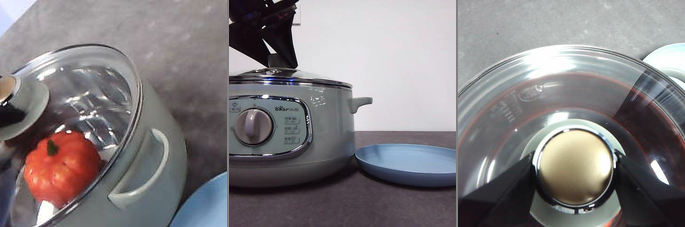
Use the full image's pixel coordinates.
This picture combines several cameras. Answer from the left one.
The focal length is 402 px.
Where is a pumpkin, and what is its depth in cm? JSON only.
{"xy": [61, 165], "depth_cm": 40.9}
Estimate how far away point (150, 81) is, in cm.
59.9
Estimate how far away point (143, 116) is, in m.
0.367
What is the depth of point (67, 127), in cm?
51.7
